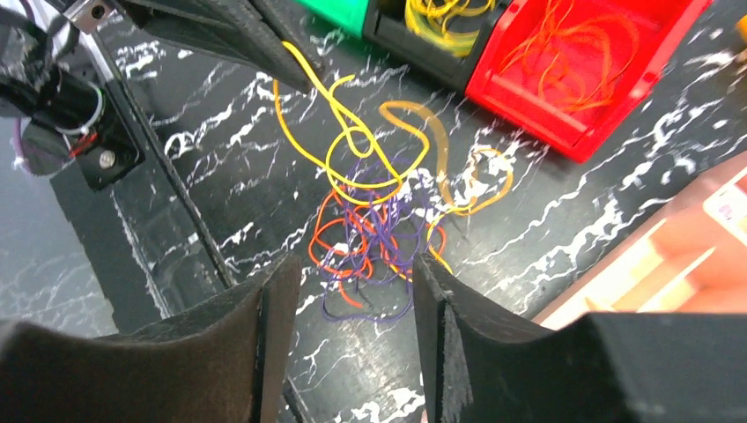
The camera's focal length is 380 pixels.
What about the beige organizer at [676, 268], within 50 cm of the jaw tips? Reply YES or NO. YES.
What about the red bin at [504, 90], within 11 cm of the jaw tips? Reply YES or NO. NO.
